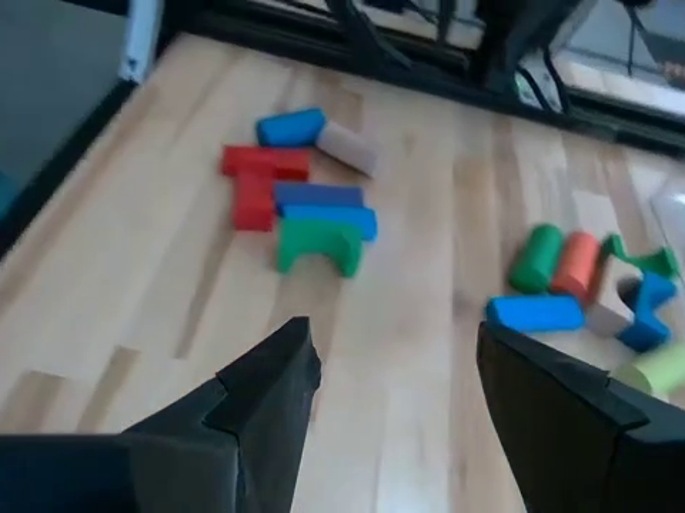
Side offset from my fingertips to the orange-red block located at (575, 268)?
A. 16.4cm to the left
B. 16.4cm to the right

B

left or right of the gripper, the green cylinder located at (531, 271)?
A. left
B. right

B

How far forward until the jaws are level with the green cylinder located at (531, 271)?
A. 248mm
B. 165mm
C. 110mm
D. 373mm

A

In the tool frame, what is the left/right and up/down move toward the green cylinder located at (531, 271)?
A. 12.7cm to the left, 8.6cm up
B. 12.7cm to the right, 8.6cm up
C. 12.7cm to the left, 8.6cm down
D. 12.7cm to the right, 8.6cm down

D

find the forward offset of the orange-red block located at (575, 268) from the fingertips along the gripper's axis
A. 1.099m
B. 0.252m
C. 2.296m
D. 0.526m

B

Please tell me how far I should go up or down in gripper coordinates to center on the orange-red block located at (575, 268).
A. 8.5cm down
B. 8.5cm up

A

